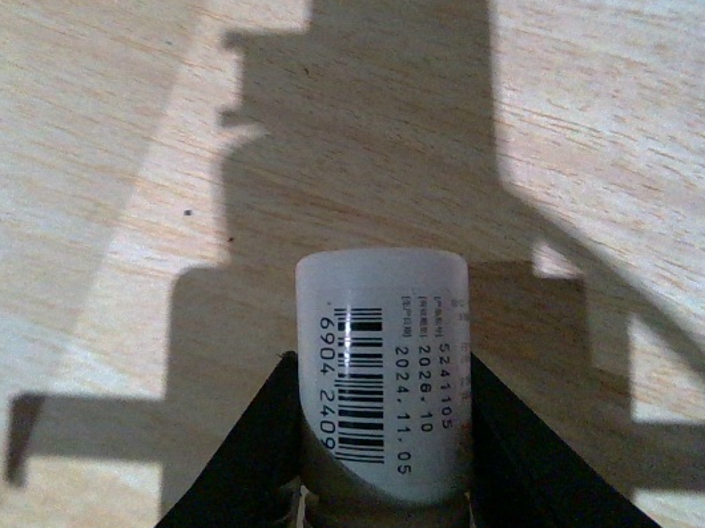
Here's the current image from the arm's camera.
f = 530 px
- Estimate the extra distance from the camera to the spot at (x=567, y=212) compared with the spot at (x=311, y=391). (Unit: centimeters) Roughly is fine.
= 3
- Distance from camera: which is greater, the spot at (x=290, y=403) or the spot at (x=141, y=402)?
= spot at (x=141, y=402)
- What's the depth of the spot at (x=40, y=487) in this frame (centimeters)? Roughly is fine.
= 11
- What depth would a depth sensor at the camera report for the spot at (x=592, y=76) (centimeters)? Roughly is fine.
= 12
